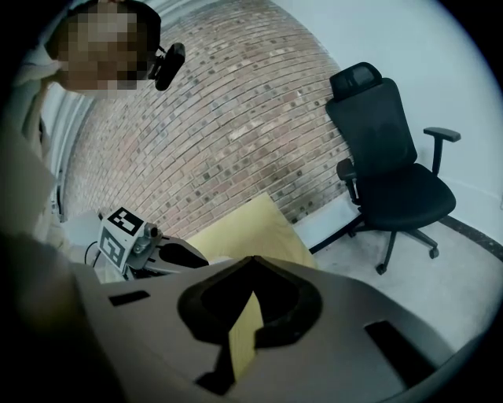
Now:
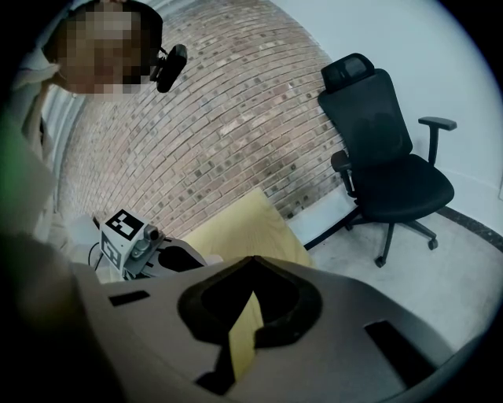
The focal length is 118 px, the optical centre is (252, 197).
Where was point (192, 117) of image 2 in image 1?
[203, 121]
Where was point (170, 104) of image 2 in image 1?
[181, 107]
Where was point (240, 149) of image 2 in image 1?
[248, 154]
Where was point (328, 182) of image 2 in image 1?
[333, 188]
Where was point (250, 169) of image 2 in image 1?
[257, 174]
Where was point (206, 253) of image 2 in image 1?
[214, 255]
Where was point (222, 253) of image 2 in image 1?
[232, 256]
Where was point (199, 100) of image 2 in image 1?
[210, 104]
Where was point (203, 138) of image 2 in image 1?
[212, 142]
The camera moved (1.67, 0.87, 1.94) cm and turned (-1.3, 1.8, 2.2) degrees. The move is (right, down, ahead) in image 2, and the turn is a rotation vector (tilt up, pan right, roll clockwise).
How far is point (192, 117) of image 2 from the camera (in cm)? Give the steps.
In image 1: (203, 121)
Lens distortion: too large to triangulate
Depth ~ 59.8 cm
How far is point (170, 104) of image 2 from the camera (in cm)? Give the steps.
In image 1: (181, 107)
Lens distortion: too large to triangulate
Depth ~ 54.8 cm
